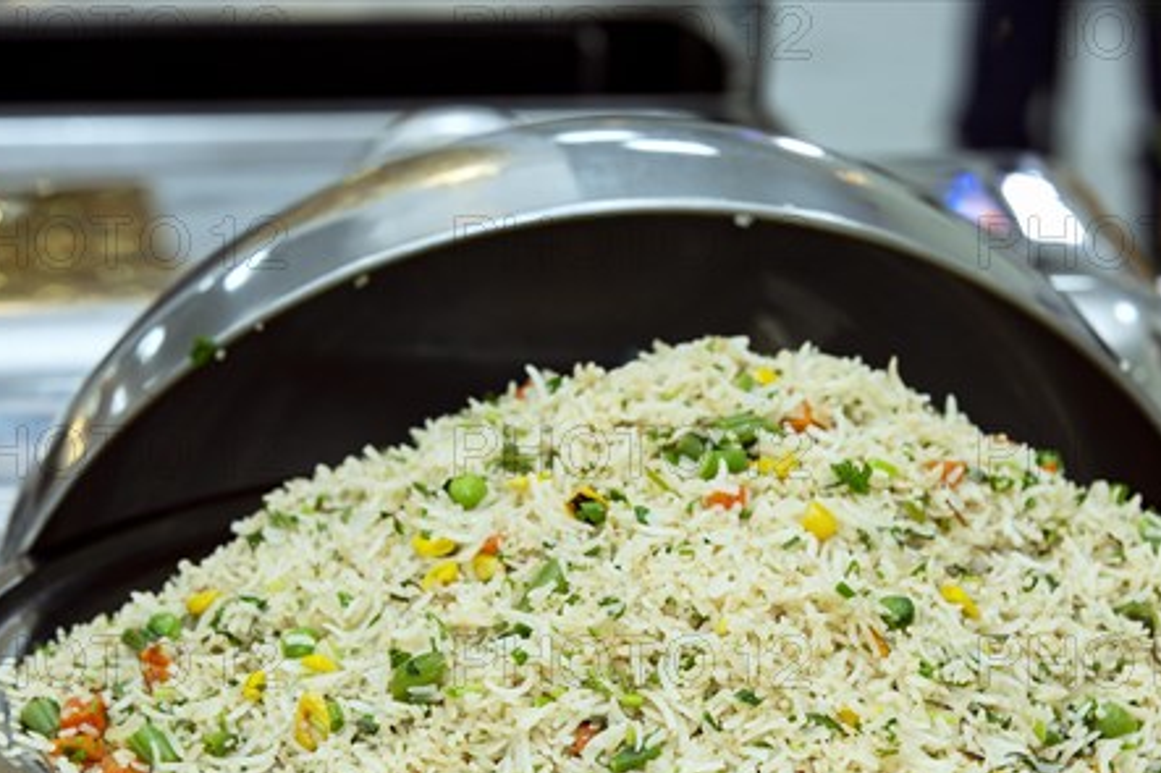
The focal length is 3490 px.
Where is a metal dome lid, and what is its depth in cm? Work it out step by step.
Location: (570, 294)
Edge pixels: (98, 368), (1041, 284)
Size in the image = √((1041 − 98)² + (368 − 284)²) = 947 px
True size ≈ 31.0 cm
Distance from the camera = focal length × true size ÷ size in the image = 3490 × 31.0 ÷ 947 = 114.2 cm
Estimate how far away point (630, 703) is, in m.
0.96
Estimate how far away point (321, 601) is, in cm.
102.4
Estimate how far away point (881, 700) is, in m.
0.97
